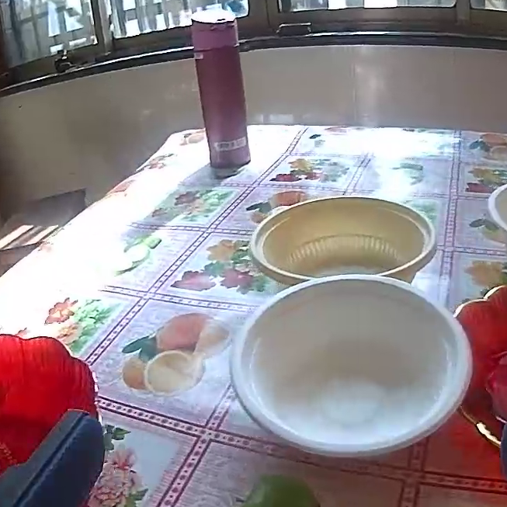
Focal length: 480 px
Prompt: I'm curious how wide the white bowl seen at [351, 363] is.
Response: 13.1 cm

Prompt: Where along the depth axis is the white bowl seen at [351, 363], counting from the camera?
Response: 31.3 cm

